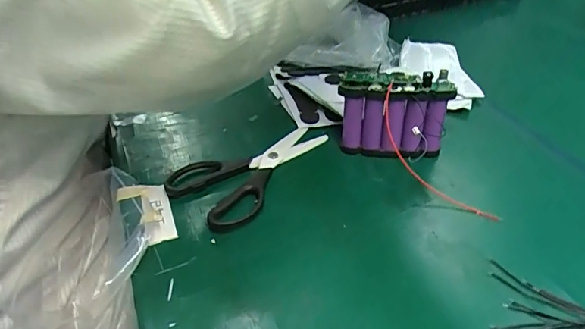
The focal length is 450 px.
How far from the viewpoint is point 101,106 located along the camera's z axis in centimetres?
37.0

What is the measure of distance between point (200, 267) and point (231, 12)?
0.686 ft

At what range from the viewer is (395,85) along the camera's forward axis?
17.62 inches

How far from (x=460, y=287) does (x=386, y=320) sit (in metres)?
0.07

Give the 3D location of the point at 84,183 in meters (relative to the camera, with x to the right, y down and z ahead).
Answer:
(-0.246, 0.022, 0.527)

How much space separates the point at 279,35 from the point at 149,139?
254 millimetres

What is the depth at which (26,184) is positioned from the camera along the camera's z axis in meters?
0.48

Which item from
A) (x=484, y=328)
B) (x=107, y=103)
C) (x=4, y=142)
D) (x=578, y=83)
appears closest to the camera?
(x=484, y=328)

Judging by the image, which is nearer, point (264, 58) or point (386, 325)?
point (386, 325)

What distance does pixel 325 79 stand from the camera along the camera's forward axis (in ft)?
1.93

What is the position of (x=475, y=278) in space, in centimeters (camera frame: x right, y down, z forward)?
(14.9, 9.3, 36.3)

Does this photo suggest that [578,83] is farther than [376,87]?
Yes

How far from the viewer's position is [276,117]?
590 mm

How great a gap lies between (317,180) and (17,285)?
0.34 meters

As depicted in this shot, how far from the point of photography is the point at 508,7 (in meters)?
0.93

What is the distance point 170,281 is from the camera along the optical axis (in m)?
0.36

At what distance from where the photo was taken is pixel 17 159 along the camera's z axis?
0.46 metres

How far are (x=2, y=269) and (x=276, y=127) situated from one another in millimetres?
351

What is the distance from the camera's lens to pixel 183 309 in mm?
348

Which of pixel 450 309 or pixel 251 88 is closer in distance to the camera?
pixel 450 309

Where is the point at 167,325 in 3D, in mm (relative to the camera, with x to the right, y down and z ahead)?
(-94, 121, 335)

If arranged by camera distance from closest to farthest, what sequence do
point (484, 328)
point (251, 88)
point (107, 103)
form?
point (484, 328) < point (107, 103) < point (251, 88)

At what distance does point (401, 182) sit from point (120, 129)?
356mm
